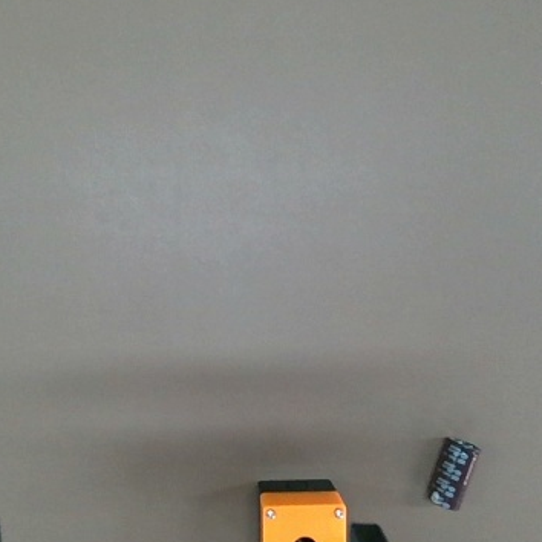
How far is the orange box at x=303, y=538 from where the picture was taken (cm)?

52.8

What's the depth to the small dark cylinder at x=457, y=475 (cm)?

54.5

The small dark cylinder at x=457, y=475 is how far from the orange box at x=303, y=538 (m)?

0.154

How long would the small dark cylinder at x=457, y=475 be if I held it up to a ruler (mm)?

64

